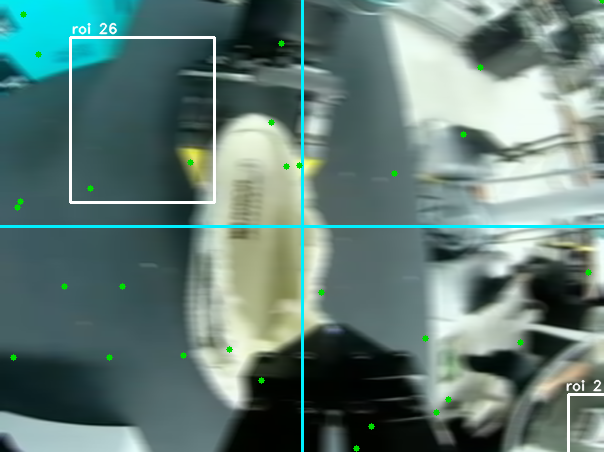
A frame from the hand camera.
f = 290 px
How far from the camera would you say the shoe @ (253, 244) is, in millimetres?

240

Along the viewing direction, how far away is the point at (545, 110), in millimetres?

2157

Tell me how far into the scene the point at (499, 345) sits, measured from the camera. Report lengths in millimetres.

1401

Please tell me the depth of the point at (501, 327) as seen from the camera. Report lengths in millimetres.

1418

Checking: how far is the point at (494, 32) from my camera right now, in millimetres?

1292

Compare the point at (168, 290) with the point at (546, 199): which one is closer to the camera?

point at (168, 290)

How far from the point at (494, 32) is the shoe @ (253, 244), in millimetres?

2201

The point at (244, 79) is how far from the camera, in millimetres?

209

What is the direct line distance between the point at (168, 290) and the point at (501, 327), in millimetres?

1928

